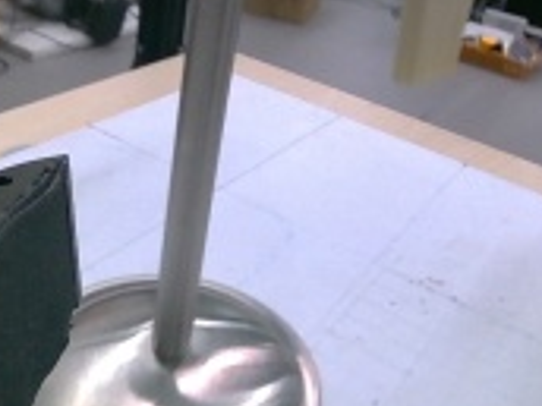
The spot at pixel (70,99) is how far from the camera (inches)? Roughly 22.6 inches
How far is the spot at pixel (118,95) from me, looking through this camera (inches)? Roughly 23.6 inches
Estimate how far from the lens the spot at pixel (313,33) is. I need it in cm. Roughly 288.5 centimeters
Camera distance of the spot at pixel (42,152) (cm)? Roughly 49.4 centimeters
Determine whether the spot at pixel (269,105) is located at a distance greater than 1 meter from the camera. No
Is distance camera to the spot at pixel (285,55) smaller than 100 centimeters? No
